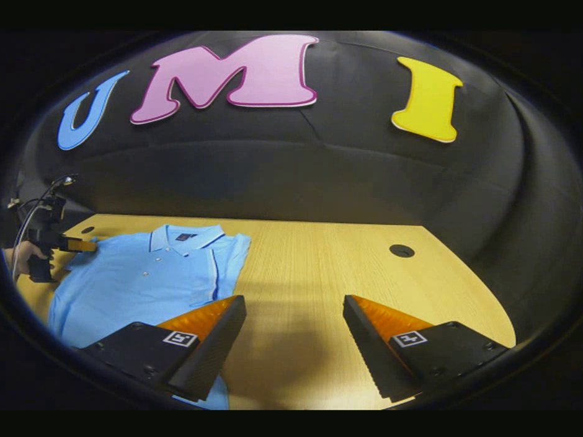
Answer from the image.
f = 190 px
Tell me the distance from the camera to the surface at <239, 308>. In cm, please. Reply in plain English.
12.6 cm or so.
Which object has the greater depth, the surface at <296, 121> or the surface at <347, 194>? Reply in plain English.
The surface at <347, 194> is farther.
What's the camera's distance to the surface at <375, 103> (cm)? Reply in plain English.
It's about 25.9 cm away.
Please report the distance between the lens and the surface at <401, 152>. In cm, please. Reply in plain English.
I'd estimate 32.9 cm.
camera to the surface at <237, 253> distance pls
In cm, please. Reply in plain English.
It's roughly 32.2 cm from the lens.
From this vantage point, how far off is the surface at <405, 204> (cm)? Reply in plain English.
It's about 42.7 cm away.
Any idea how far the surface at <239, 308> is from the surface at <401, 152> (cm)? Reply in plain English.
Estimated: 42.6 cm.
